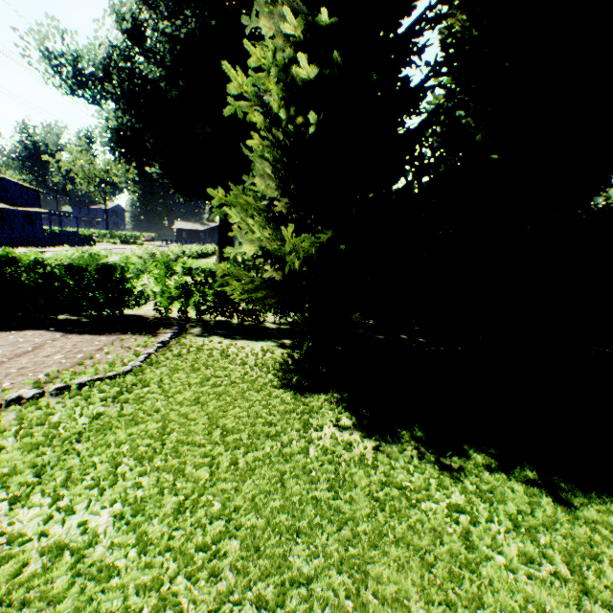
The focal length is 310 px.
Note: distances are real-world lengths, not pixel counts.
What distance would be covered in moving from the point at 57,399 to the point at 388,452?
190 inches

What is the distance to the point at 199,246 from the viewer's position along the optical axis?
121 feet

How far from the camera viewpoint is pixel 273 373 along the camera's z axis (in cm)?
588

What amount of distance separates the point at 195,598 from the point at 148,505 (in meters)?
0.97

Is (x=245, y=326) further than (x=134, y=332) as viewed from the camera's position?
Yes

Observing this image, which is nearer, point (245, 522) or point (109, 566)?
point (109, 566)

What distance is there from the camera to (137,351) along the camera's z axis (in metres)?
6.41

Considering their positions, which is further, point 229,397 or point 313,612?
point 229,397

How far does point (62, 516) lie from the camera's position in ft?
9.02

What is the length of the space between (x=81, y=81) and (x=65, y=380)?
19.9m

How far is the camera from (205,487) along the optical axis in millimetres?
3143

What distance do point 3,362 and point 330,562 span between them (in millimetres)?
6759

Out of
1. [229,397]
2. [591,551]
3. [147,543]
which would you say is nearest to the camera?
[147,543]

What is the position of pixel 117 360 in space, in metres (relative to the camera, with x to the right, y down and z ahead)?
(-3.78, 1.08, 6.12)

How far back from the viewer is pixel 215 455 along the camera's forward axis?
141 inches

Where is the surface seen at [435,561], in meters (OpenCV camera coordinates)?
(1.08, 2.14, 2.57)

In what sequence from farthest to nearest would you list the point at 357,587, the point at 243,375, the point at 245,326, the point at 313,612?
the point at 245,326 > the point at 243,375 > the point at 357,587 > the point at 313,612

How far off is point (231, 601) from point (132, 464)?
6.03 feet

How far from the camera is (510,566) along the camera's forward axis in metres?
2.51

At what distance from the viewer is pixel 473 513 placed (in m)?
3.00

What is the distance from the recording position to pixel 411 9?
541 centimetres

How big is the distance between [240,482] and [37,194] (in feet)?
222

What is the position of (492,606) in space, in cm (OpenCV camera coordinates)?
(134, 216, 221)
